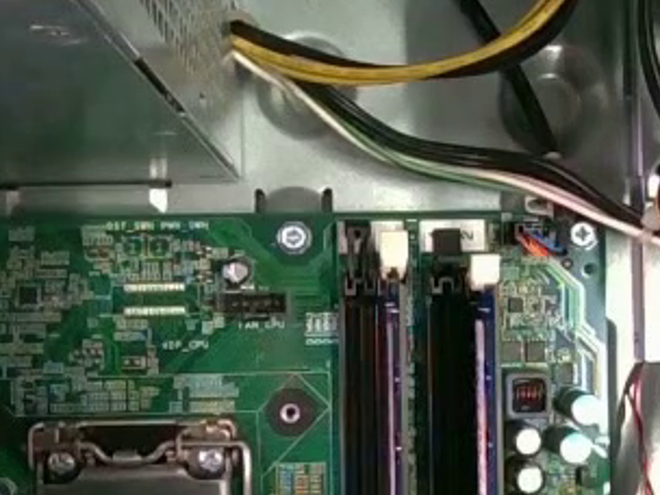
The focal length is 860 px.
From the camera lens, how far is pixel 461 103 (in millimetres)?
228

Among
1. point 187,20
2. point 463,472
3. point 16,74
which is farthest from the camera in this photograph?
point 463,472

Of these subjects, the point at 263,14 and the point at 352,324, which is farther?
the point at 263,14

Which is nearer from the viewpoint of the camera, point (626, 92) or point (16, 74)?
point (16, 74)

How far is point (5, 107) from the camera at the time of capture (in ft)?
0.410

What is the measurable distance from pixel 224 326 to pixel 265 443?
0.101 feet

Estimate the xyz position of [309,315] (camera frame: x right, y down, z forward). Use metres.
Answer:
(-0.005, 0.017, 0.216)

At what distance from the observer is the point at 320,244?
0.709 ft

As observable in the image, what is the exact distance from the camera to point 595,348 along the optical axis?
21.5 cm

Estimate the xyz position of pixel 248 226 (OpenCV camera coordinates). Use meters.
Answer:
(-0.020, -0.005, 0.216)

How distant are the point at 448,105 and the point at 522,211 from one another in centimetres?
3.5

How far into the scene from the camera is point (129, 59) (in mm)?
100

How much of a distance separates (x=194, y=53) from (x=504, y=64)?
0.069 meters

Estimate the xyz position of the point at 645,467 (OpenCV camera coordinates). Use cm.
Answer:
(8.1, 5.6, 21.4)

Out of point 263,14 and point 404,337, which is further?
point 263,14

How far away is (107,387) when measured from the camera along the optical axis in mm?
214

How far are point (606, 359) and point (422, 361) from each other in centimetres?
5.0

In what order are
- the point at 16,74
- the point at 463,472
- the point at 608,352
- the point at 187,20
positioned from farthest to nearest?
the point at 608,352 > the point at 463,472 > the point at 187,20 > the point at 16,74

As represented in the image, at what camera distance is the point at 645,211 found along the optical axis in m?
0.203

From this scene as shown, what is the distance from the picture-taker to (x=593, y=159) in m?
0.228

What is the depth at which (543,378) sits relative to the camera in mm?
208

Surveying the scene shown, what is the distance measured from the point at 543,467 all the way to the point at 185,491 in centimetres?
8.7

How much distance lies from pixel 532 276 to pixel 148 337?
0.319 ft
